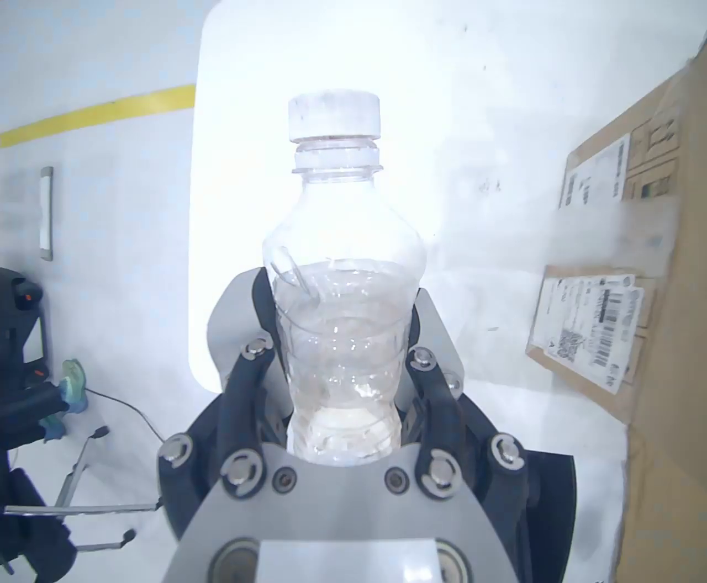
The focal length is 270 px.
From where this photo was taken, how far away is the spot at pixel x=169, y=433? Don't use digits.
one thousand two hundred five millimetres
In this image, which is closer: the spot at pixel x=247, y=189 or the spot at pixel x=465, y=101?
the spot at pixel x=465, y=101
What's the camera's distance to the spot at pixel x=101, y=422? Don't use digits.
one thousand two hundred ninety-eight millimetres
Which is closer to the camera if you compare the spot at pixel x=115, y=429 and the spot at pixel x=551, y=60?
the spot at pixel x=551, y=60
